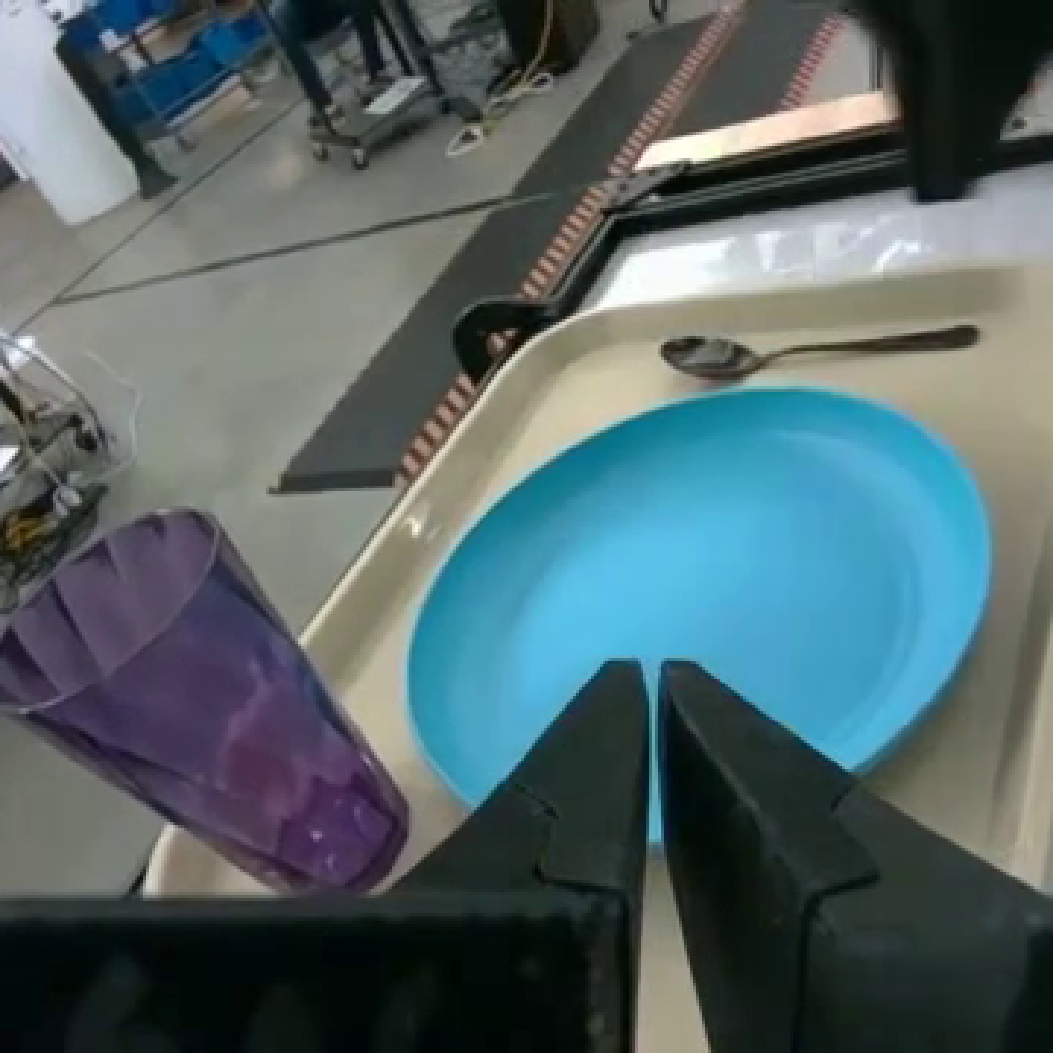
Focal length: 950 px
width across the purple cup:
7.6 centimetres
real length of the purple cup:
17.3 centimetres
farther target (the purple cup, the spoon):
The spoon
